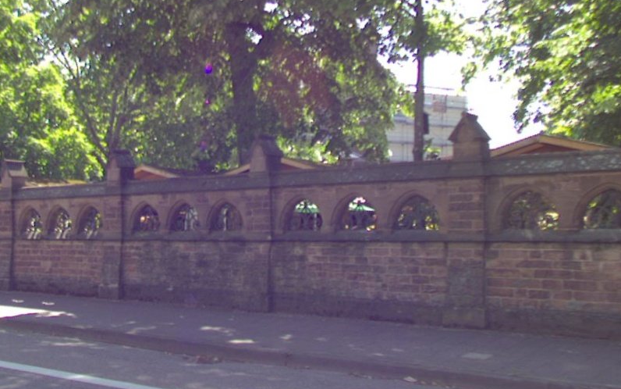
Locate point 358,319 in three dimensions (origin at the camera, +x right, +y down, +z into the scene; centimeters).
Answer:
(68, 181, 1175)

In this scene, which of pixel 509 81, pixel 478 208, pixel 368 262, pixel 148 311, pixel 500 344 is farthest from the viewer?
pixel 509 81

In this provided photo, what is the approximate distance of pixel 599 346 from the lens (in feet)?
32.5

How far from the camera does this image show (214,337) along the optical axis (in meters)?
10.9

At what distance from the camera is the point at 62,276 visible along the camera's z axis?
1555 centimetres

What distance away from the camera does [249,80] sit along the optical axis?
708 inches

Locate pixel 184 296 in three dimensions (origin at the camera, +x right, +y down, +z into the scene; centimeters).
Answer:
(-224, 176, 1366)

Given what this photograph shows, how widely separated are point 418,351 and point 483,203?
7.66ft

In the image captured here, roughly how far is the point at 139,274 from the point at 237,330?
3.58 meters

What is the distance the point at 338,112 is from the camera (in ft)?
61.1

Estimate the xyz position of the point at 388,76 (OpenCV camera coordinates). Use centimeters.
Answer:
(187, -287, 2021)

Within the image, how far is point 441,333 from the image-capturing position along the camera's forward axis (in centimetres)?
1091

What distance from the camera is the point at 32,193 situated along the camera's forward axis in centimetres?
1633

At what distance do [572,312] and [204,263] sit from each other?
5.99m

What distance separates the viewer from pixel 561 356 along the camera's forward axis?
9.27 meters

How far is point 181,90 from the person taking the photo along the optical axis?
20391 millimetres

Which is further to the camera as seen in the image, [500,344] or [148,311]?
[148,311]

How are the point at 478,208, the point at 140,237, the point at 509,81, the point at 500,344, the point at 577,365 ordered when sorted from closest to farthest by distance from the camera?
the point at 577,365 → the point at 500,344 → the point at 478,208 → the point at 140,237 → the point at 509,81

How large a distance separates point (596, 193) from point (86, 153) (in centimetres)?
1533

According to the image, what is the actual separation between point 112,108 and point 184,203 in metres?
27.7

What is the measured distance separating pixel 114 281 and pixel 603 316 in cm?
850

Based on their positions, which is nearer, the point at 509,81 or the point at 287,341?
the point at 287,341

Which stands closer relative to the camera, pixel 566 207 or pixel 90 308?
pixel 566 207
